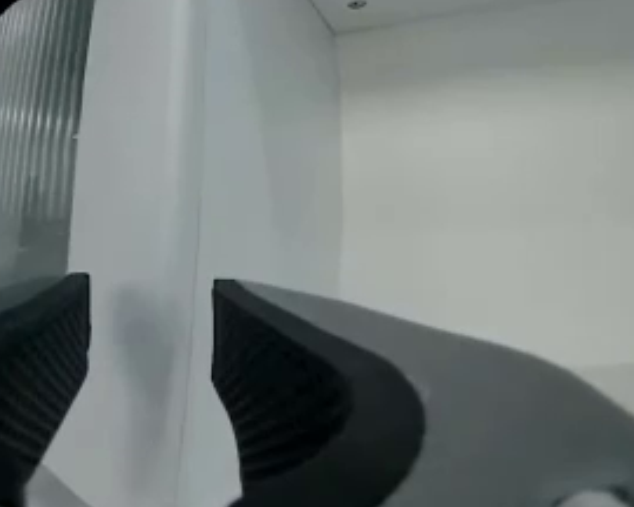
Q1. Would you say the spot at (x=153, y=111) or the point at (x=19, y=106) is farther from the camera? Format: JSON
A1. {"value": "point at (x=19, y=106)"}

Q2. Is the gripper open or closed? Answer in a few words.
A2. Open, with nothing held

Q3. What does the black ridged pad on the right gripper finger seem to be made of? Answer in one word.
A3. Rubber

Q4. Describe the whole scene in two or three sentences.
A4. Two dark, ridged gripper fingers reach into the view from the lower part of the photo, with a grey body on the right one. Behind them are plain white and pale grey walls or panels meeting at a corner. At the upper left there is a ribbed, greyish surface.

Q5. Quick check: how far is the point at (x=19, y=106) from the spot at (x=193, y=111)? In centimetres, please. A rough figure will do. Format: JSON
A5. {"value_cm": 14}

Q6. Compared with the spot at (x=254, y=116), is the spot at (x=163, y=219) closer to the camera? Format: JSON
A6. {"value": true}

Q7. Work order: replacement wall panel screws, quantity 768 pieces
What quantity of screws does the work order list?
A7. The work order lists 768 pieces.

